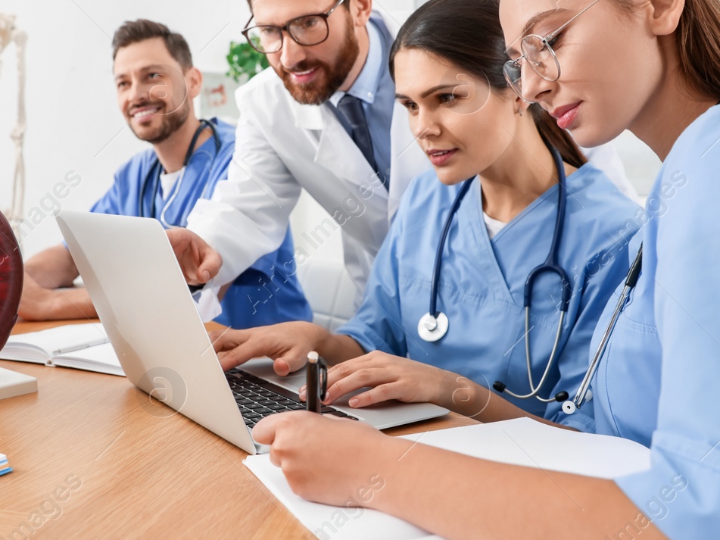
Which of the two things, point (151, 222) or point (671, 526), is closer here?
point (671, 526)

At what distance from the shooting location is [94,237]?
0.99 m

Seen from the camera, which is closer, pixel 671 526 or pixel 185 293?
pixel 671 526

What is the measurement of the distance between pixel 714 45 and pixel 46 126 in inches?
157

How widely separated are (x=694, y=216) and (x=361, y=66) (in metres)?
1.43

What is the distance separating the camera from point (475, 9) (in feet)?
4.55

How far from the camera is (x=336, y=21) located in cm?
184

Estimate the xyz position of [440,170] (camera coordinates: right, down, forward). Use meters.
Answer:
(0.15, -0.18, 1.41)

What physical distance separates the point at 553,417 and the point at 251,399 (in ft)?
1.56

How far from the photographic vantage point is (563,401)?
1205mm

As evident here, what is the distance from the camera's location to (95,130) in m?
4.25

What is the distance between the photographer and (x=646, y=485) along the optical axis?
1.83ft

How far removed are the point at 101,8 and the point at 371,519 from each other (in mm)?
4226

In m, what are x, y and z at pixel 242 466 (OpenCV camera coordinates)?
(-0.12, 0.21, 0.81)

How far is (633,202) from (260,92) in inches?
42.5

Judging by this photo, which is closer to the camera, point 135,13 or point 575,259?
point 575,259

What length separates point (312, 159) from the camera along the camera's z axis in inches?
79.7

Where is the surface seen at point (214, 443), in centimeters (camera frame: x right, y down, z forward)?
(-17, 20, 89)

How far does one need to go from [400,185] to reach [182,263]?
0.57 meters

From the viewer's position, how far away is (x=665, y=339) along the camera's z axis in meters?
0.62

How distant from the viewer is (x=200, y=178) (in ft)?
7.98

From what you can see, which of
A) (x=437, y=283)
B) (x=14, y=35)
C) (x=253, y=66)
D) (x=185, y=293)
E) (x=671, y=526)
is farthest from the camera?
(x=253, y=66)

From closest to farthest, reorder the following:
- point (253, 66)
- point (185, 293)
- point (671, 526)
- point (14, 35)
point (671, 526) → point (185, 293) → point (14, 35) → point (253, 66)
